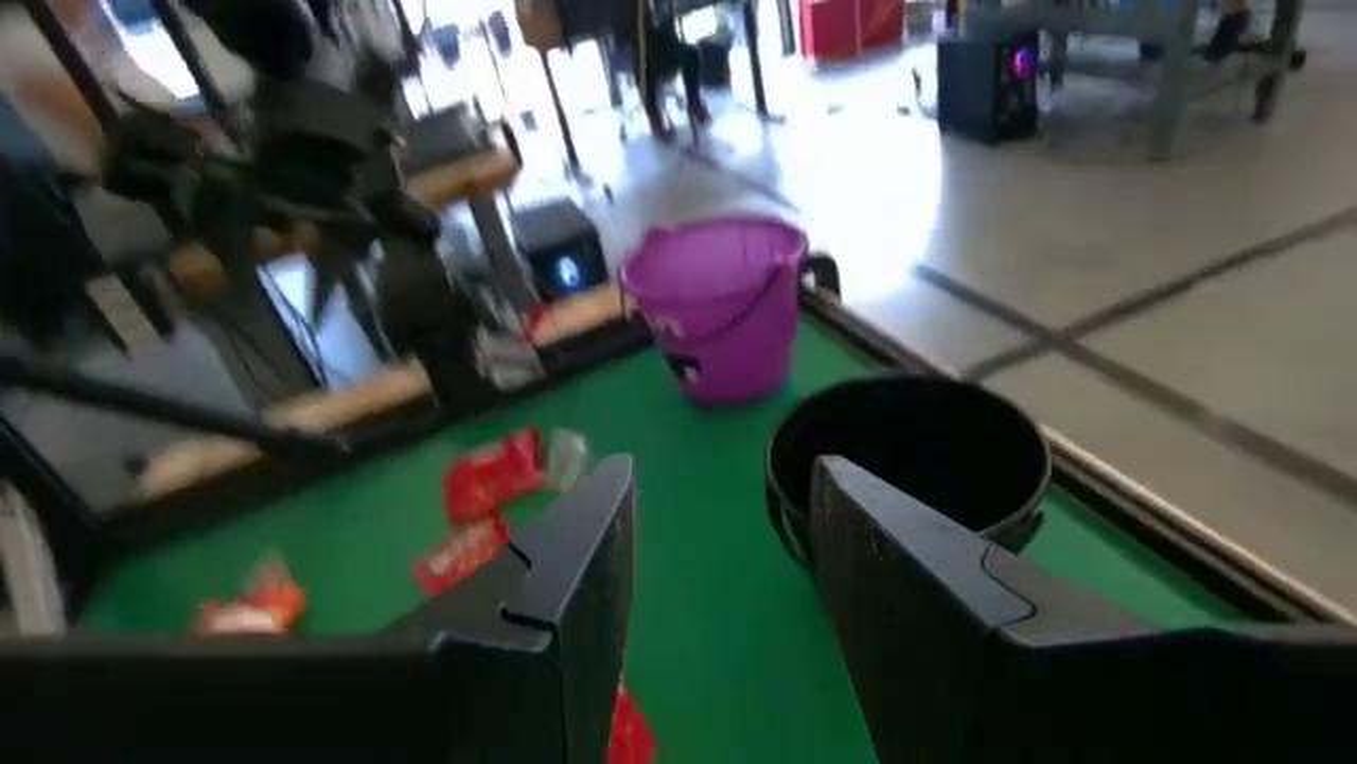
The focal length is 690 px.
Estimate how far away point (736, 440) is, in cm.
59.0
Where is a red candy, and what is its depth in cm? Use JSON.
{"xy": [497, 474], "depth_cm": 60.2}
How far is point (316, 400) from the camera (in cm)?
81.4
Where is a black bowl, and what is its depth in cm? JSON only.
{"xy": [925, 431], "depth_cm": 43.6}
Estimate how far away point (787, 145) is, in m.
4.079
